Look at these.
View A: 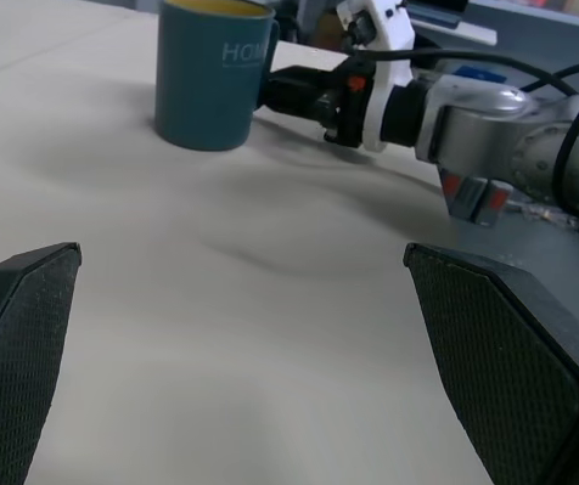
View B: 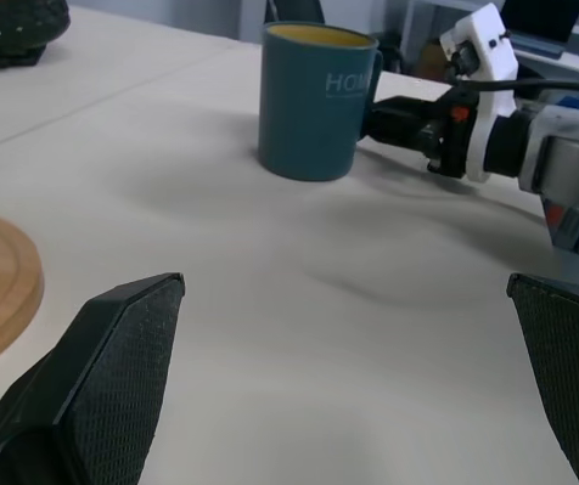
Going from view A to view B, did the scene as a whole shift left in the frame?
no

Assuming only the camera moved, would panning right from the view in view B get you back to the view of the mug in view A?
yes

